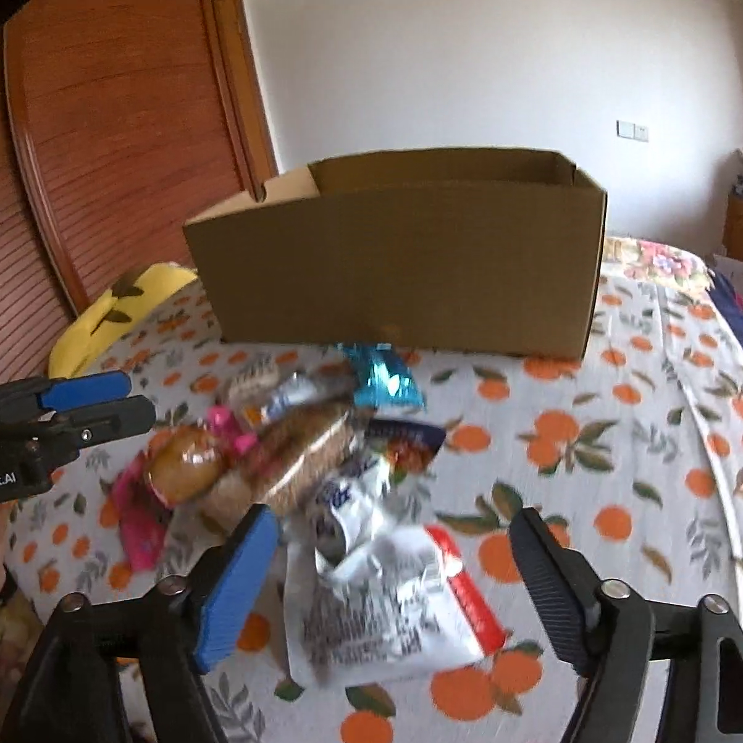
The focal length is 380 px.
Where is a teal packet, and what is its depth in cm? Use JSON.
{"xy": [385, 377], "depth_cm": 20.7}
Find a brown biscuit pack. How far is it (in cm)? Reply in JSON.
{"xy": [304, 456], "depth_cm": 17.6}
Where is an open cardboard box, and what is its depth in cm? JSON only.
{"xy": [404, 265], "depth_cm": 23.0}
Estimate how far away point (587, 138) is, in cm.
130.1
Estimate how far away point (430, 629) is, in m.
0.128
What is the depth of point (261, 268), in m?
0.258
